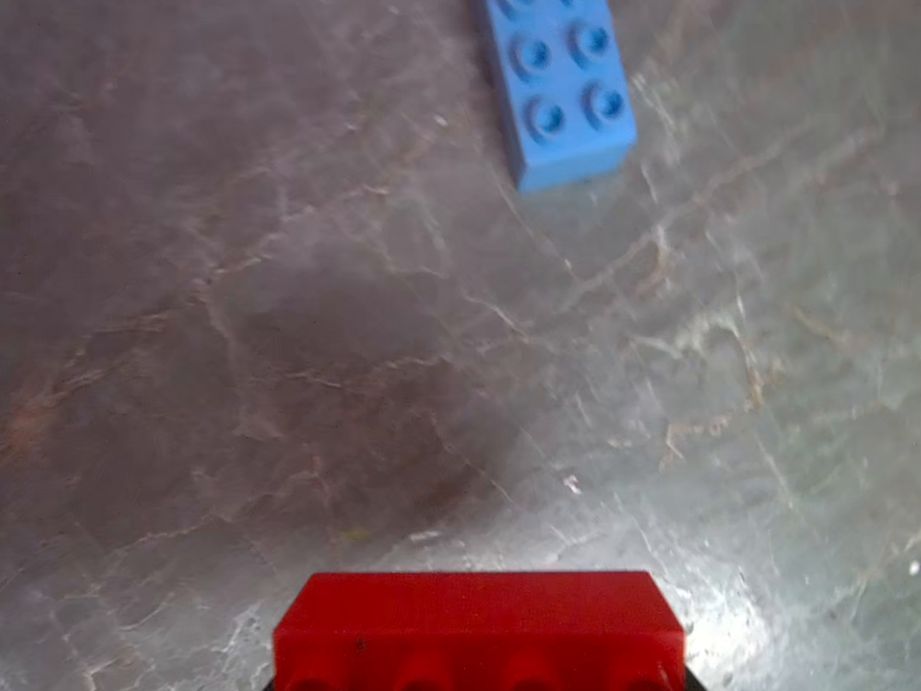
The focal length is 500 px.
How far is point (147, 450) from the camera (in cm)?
14.9
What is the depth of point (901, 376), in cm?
15.9
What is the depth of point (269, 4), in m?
0.149
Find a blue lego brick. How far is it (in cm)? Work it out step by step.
Location: (541, 5)
Opposite edges: (494, 75), (617, 50)
Apparent span = √((617 − 494)² + (75 − 50)²) = 126 px
Physical span ≈ 3.3 cm
Depth = focal length × physical span ÷ apparent span = 500 × 3.3 ÷ 126 = 13.1 cm
